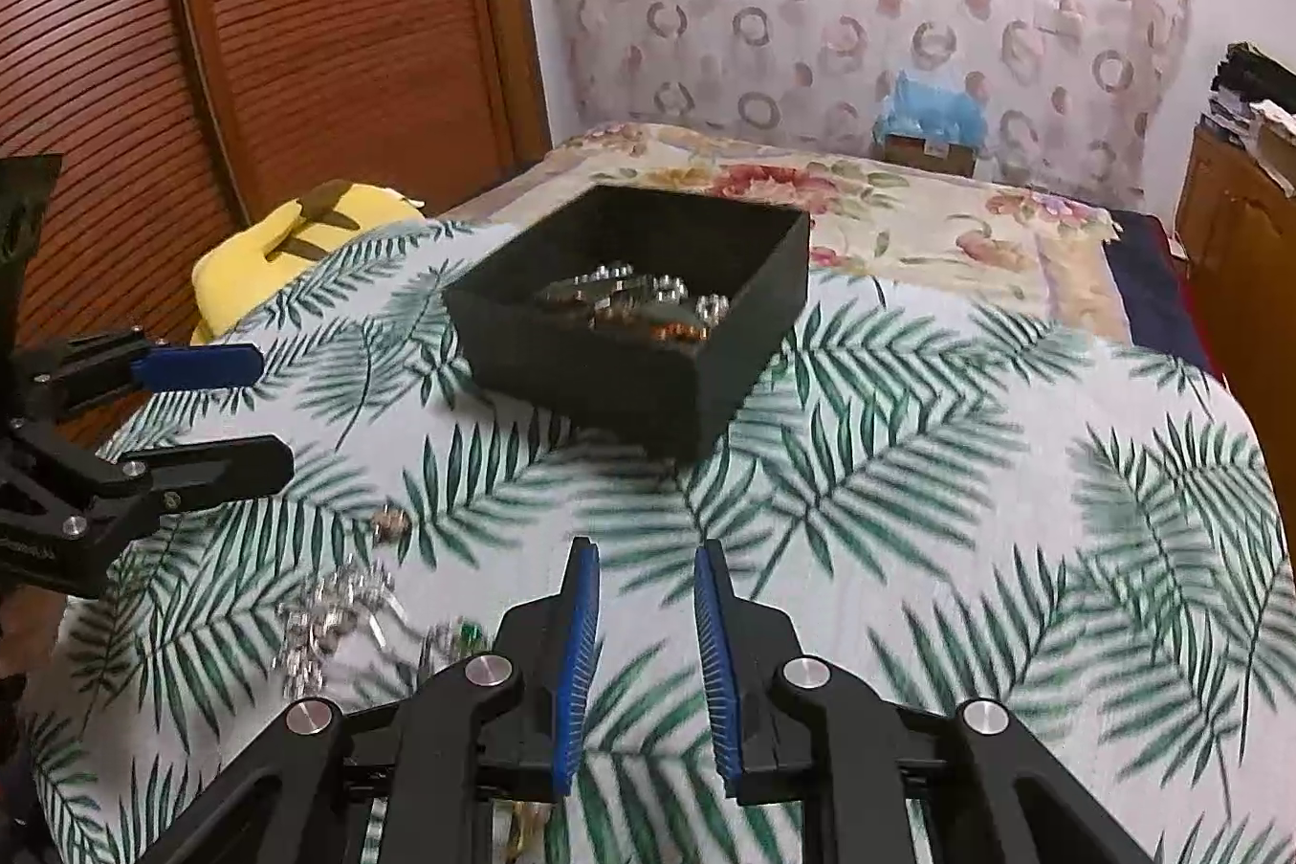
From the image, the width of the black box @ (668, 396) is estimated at 15.1 centimeters.
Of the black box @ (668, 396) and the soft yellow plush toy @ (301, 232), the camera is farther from the soft yellow plush toy.
